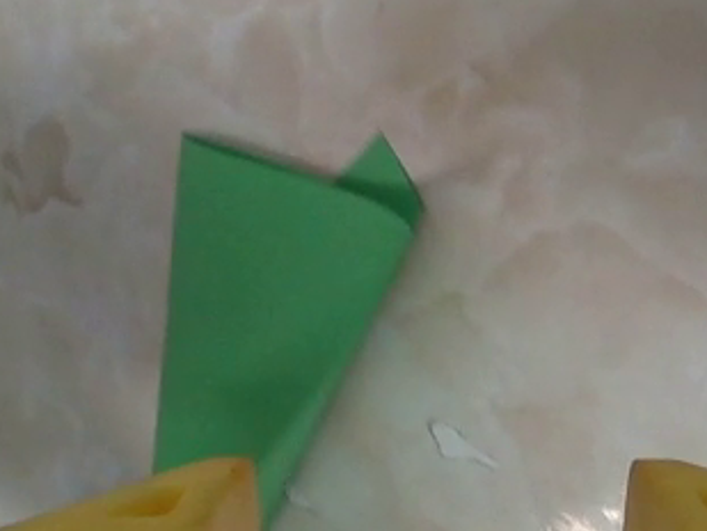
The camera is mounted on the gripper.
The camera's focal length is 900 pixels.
Prompt: How far does point (x=229, y=468) lie from the point of view of this shot (centimetres)? Leave out the unit.
Response: 9.1

Prompt: Point (x=200, y=83) to point (x=229, y=468), how far (centimetres)? Leave out the unit.
Response: 14.4

Prompt: What's the distance between point (x=248, y=513) and point (x=159, y=335) (centimetres)? Leave out the unit.
Response: 15.6

